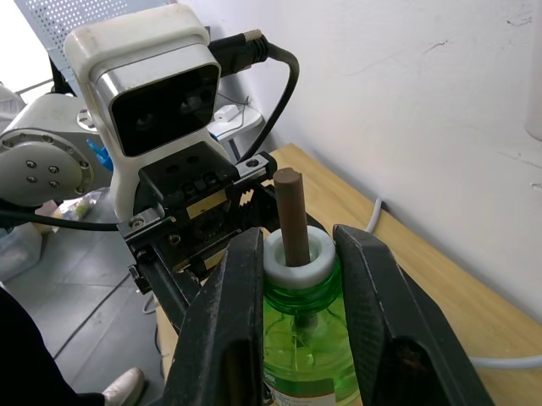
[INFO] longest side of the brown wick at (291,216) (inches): 1.1
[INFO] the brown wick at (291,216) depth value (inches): 3.3
